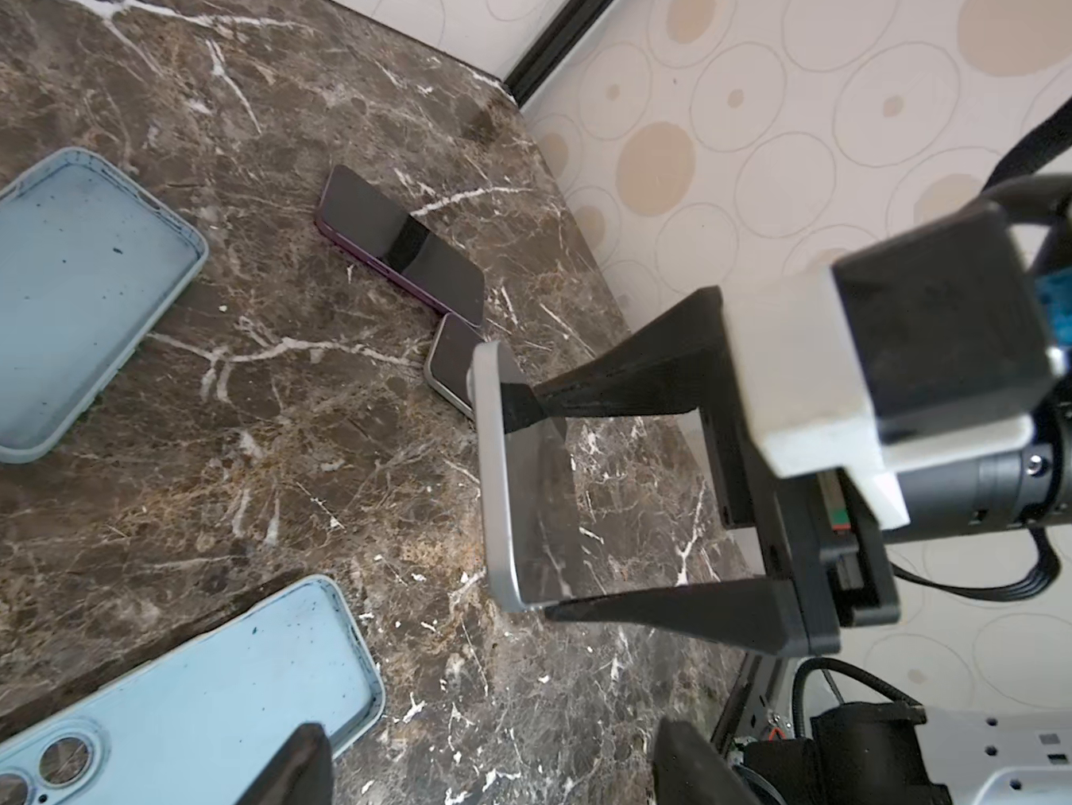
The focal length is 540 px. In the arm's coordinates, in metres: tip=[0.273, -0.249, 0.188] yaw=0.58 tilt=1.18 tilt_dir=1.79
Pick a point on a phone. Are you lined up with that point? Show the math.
Phone: pixel (360, 219)
Going straight down, the gripper lands at: (181, 796)
Offset right in the image ≈ 0.019 m
Offset up in the image ≈ 0.335 m
Image right, in the arm's axes = (cos(yaw), sin(yaw)) = (cos(0.58), sin(0.58)) = (0.836, 0.548)
Image up, in the arm's axes = (-sin(yaw), cos(yaw)) = (-0.548, 0.836)
Move = offset right × image right + offset up × image up = 0.019 × (0.836, 0.548) + 0.335 × (-0.548, 0.836) = (-0.168, 0.290) m
Goal = tip + move = (0.273, -0.249) + (-0.168, 0.290) = (0.105, 0.041) m
Distance to move = √((-0.168)² + 0.290²) = 0.335 m
Lined up (within 0.02 m)? 0.335 ≥ 0.02, so no
